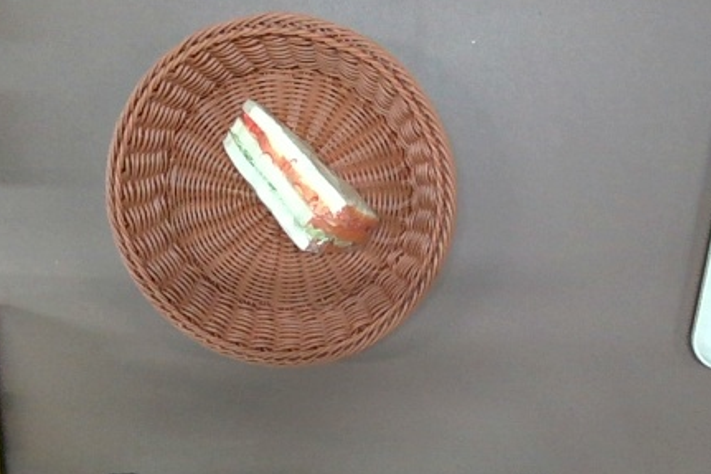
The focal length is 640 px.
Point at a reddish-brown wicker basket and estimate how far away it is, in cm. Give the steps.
Position in the image: (182, 248)
Edges: (106, 189), (456, 189)
Size in the image = 456 - 106 = 350 px
Real size ~ 29.3 cm
Distance = focal length * real size / size in the image = 640 * 29.3 / 350 = 53.6 cm
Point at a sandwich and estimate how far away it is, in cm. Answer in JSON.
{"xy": [299, 177], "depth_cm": 48.3}
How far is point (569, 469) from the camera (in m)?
0.656
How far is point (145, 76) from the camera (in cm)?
51.2
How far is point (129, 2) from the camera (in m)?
0.549
